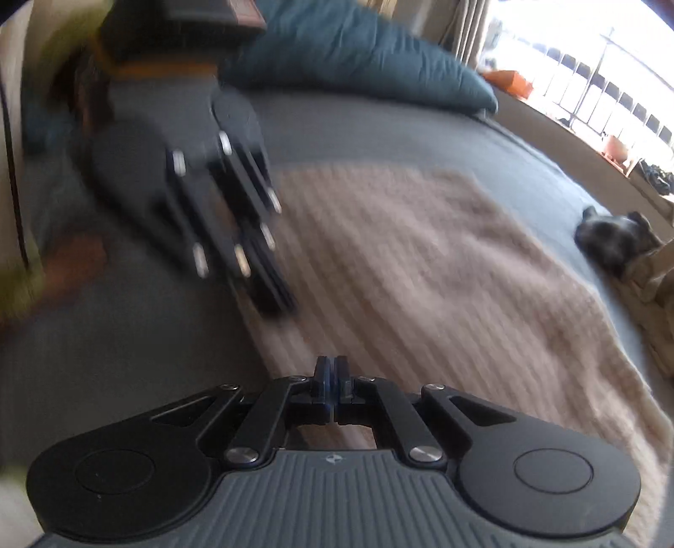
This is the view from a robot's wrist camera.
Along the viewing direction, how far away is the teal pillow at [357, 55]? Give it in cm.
~53.1 cm.
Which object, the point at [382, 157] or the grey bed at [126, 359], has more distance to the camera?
The point at [382, 157].
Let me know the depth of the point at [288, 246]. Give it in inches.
~8.5 in.
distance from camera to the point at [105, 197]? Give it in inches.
~4.0 in.
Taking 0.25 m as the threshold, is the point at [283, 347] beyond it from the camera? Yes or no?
No.
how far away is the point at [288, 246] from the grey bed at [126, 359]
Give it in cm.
~13.1 cm.
